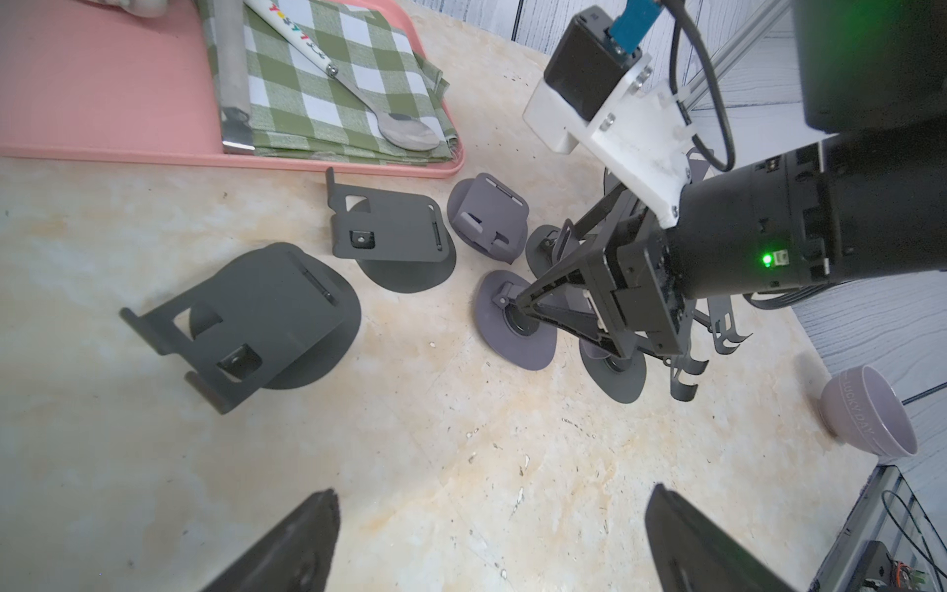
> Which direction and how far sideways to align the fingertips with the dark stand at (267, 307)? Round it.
Left 5 in
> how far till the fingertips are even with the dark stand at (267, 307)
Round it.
4 in
